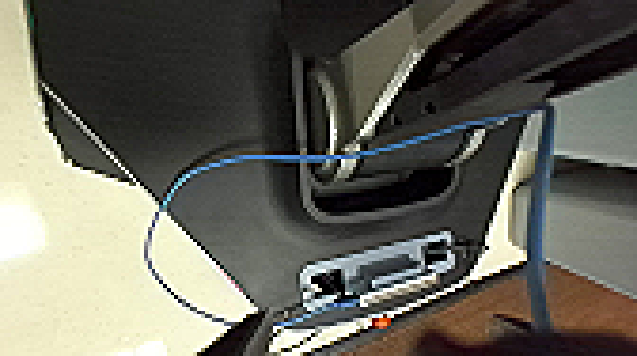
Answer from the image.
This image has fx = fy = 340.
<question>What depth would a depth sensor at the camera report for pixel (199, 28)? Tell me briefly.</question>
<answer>I'd estimate 337 mm.</answer>
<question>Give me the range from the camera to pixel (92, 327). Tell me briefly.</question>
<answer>Roughly 641 mm.</answer>
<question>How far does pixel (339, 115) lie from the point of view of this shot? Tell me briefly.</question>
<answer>The camera is 314 mm from pixel (339, 115).</answer>
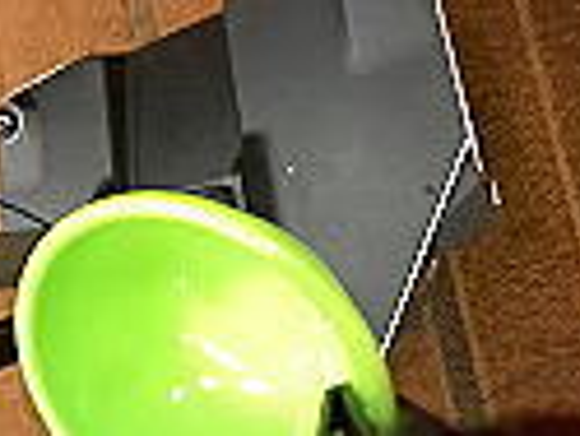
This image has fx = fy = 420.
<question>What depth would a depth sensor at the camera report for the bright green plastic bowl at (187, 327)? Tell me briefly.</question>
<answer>I'd estimate 162 mm.</answer>
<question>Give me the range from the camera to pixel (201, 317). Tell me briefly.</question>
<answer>Roughly 161 mm.</answer>
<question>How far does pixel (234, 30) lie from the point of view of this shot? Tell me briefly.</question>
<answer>The camera is 484 mm from pixel (234, 30).</answer>
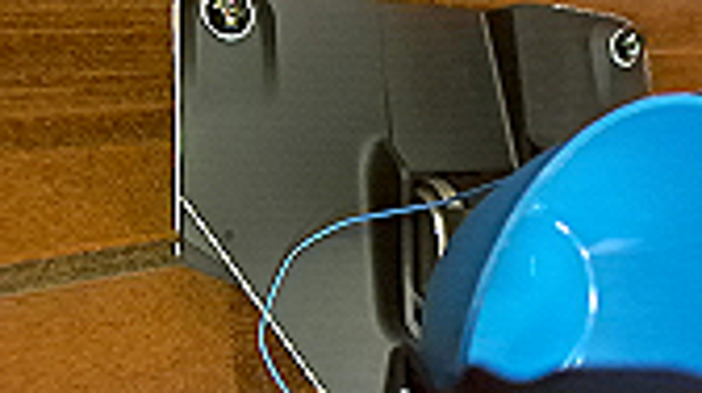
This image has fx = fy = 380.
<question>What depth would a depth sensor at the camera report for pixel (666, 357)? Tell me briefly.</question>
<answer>I'd estimate 159 mm.</answer>
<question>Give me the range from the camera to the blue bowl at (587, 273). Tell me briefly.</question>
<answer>Roughly 174 mm.</answer>
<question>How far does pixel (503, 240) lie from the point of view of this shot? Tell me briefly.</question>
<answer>The camera is 94 mm from pixel (503, 240).</answer>
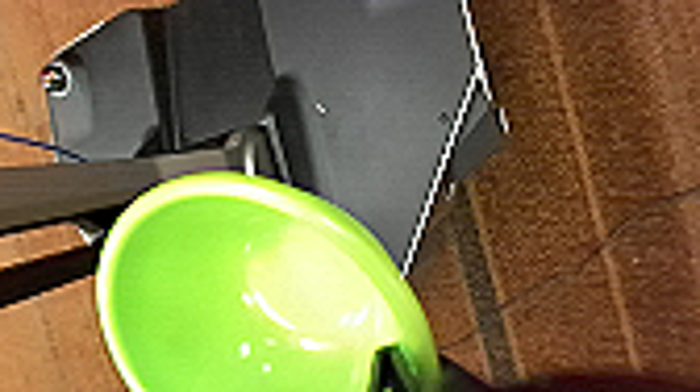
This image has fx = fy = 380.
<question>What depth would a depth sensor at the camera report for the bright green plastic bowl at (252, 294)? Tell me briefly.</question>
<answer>I'd estimate 163 mm.</answer>
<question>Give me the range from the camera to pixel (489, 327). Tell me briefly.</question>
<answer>Roughly 713 mm.</answer>
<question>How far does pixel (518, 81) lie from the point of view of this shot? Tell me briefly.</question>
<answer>The camera is 643 mm from pixel (518, 81).</answer>
